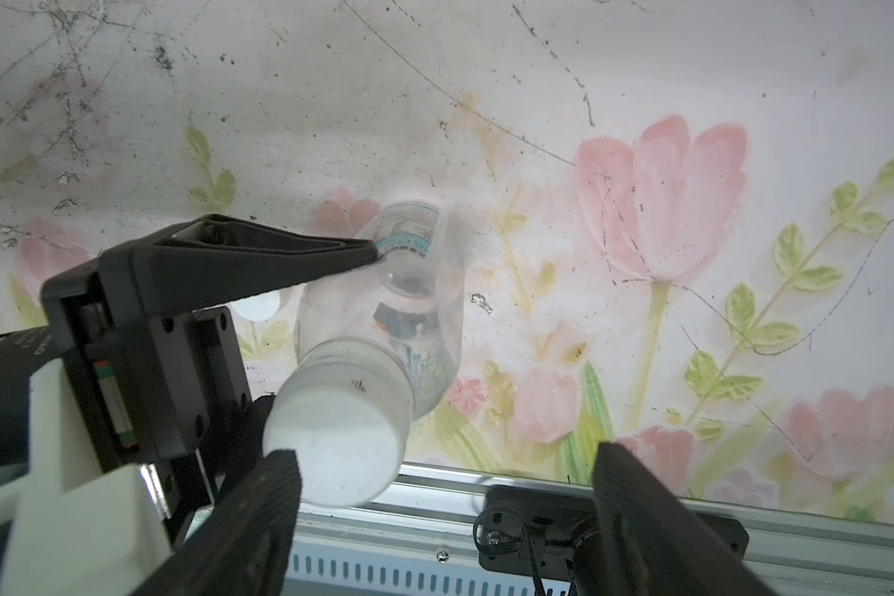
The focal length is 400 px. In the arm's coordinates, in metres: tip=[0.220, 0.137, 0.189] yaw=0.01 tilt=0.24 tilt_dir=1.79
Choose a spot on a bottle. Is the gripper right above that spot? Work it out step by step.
Bottle: at (378, 331)
Spot straight below the gripper: (458, 255)
Error right in the image ≈ -0.025 m
Error up in the image ≈ 0.012 m (measured in the arm's xy plane; from this camera angle, the point appears below the landing spot)
Image right, in the arm's axes = (cos(yaw), sin(yaw)) = (cos(0.01), sin(0.01)) = (1.000, 0.010)
Image up, in the arm's axes = (-sin(yaw), cos(yaw)) = (-0.010, 1.000)
Move = error right * image right + error up * image up = -0.025 * (1.000, 0.010) + 0.012 * (-0.010, 1.000) = (-0.025, 0.012) m
Target = tip + move = (0.220, 0.137) + (-0.025, 0.012) = (0.195, 0.149) m
Length of the move = sqrt((-0.025)^2 + 0.012^2) = 0.028 m
Lined up (within 0.02 m)? 0.028 >= 0.02, so no
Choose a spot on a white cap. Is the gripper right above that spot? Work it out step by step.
White cap: at (343, 403)
Spot straight below the gripper: (458, 255)
Error right in the image ≈ -0.029 m
Error up in the image ≈ 0.006 m (measured in the arm's xy plane; from this camera angle, the point appears below the landing spot)
Image right, in the arm's axes = (cos(yaw), sin(yaw)) = (cos(0.01), sin(0.01)) = (1.000, 0.010)
Image up, in the arm's axes = (-sin(yaw), cos(yaw)) = (-0.010, 1.000)
Move = error right * image right + error up * image up = -0.029 * (1.000, 0.010) + 0.006 * (-0.010, 1.000) = (-0.029, 0.006) m
Target = tip + move = (0.220, 0.137) + (-0.029, 0.006) = (0.191, 0.143) m
Length of the move = sqrt((-0.029)^2 + 0.006^2) = 0.030 m
Lined up (within 0.02 m)? 0.030 >= 0.02, so no
